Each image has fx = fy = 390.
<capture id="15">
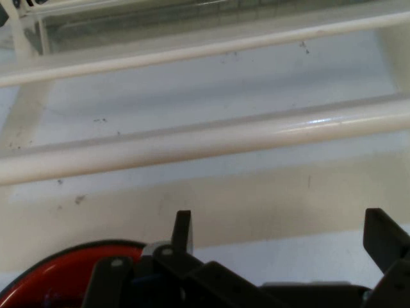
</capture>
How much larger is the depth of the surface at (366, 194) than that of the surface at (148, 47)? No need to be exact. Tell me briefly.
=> Around 104 mm deeper.
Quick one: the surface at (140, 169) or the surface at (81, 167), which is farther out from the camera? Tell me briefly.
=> The surface at (140, 169), it's more distant.
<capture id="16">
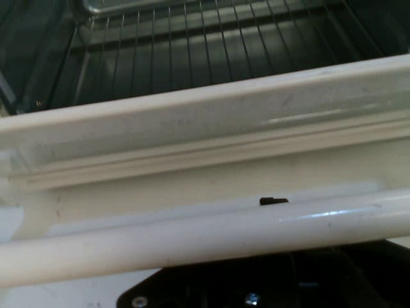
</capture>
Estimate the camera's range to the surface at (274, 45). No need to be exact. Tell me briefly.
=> 529 mm or so.
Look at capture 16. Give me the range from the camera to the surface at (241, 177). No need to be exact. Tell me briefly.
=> Approximately 404 mm.
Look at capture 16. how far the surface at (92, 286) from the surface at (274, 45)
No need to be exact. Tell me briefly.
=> I'd say 375 mm.
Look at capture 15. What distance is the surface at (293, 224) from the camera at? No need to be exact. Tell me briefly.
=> Approximately 286 mm.
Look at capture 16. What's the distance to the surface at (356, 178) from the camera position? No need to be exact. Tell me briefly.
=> Somewhere near 384 mm.
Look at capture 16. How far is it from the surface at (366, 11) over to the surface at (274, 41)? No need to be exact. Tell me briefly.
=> That's roughly 118 mm.
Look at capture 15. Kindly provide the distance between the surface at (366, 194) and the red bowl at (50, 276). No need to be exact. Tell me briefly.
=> Estimated: 223 mm.
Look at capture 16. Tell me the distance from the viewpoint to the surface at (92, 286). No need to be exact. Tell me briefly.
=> Roughly 347 mm.
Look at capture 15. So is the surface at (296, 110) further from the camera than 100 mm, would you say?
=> Yes.
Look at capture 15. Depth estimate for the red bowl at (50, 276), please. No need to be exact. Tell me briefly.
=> About 226 mm.
